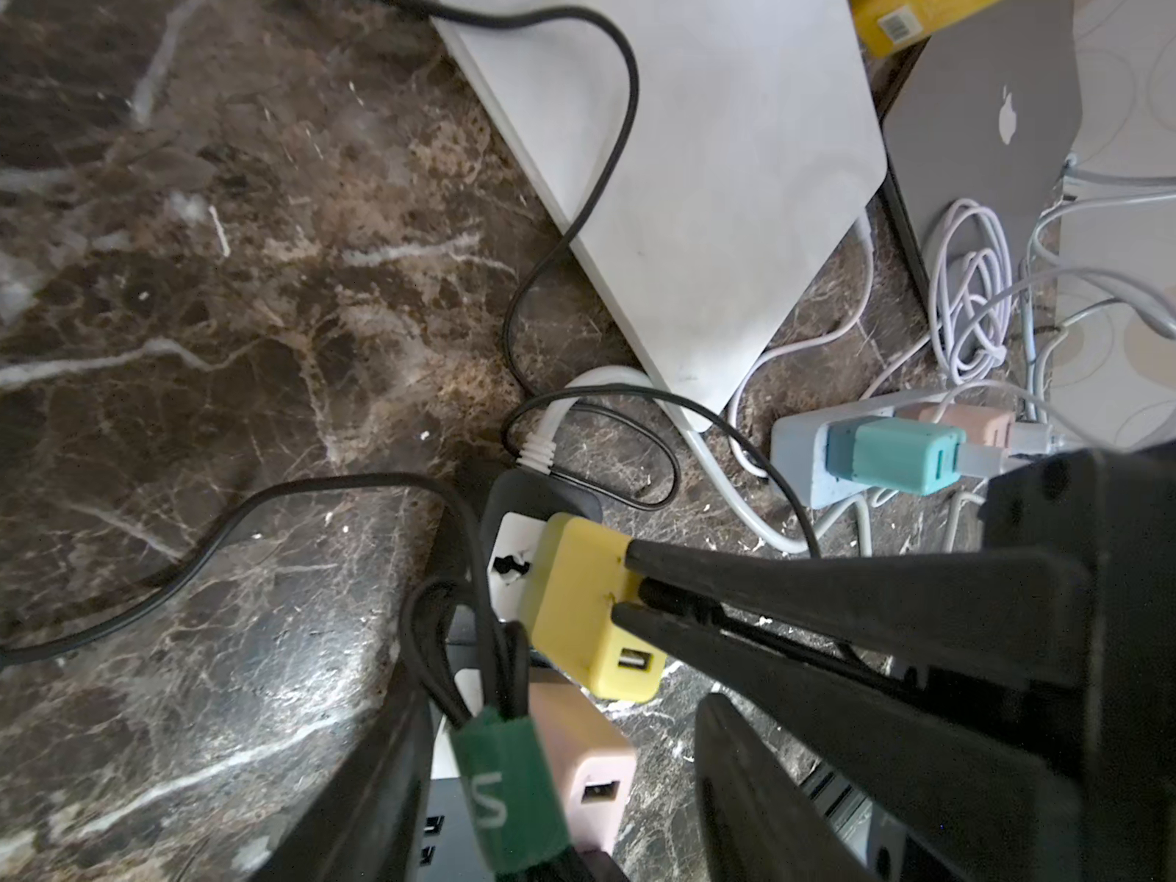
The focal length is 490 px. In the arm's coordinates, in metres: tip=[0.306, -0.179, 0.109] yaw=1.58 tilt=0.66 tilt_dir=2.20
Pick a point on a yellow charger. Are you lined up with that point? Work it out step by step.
Yellow charger: at (577, 580)
Going straight down, the gripper lands at: (414, 565)
Offset right in the picture ≈ 0.031 m
Offset up in the picture ≈ 0.007 m (as if seen from straight overhead; perspective puts the point's pixel below the landing spot)
Picture right, in the arm's axes = (cos(yaw), sin(yaw)) = (cos(1.58), sin(1.58)) = (-0.009, 1.000)
Picture up, in the arm's axes = (-sin(yaw), cos(yaw)) = (-1.000, -0.009)
Move = offset right × picture right + offset up × picture up = 0.031 × (-0.009, 1.000) + 0.007 × (-1.000, -0.009) = (-0.007, 0.031) m
Target = tip + move = (0.306, -0.179) + (-0.007, 0.031) = (0.299, -0.148) m
Length of the move = √((-0.007)² + 0.031²) = 0.032 m
Lined up (within 0.02 m)? 0.032 ≥ 0.02, so no
